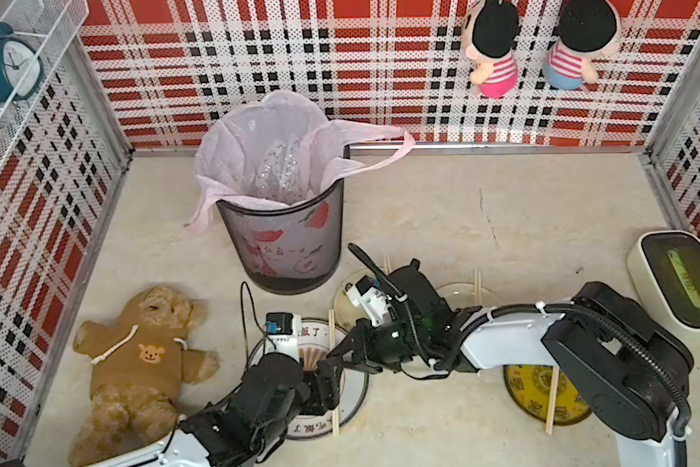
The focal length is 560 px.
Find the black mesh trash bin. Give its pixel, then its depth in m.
(296, 248), 0.893 m
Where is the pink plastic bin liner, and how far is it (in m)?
(274, 151), 0.982 m
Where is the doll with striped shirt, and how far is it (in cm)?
(568, 65), 100.6 cm
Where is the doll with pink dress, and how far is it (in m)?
(492, 58), 0.988 m
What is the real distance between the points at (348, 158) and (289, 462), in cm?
46.4
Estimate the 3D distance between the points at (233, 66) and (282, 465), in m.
0.736
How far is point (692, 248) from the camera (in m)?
0.987
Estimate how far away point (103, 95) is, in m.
1.152
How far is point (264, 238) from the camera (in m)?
0.867
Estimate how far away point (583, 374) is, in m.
0.514
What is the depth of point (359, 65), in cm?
113.9
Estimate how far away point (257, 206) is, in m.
0.802
